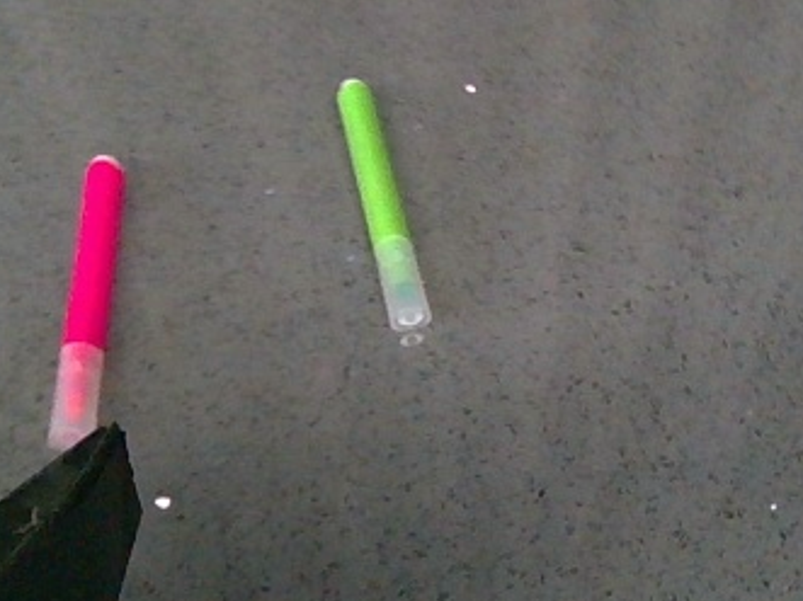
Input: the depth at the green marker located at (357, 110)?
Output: ~42.7 cm
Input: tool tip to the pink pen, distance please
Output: ~28.1 cm
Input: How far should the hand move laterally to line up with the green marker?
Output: left: 4.5 cm
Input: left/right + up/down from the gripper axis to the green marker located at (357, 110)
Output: left: 4.5 cm, down: 9.4 cm
